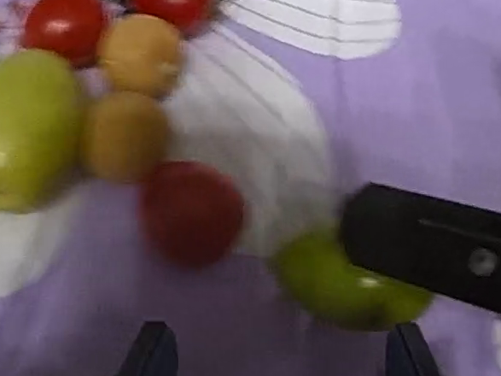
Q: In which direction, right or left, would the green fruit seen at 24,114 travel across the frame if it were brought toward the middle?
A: Right.
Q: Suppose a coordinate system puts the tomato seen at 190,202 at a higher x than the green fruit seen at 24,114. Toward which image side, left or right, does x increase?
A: Right.
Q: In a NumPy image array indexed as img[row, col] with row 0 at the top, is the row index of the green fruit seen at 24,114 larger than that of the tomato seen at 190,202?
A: No.
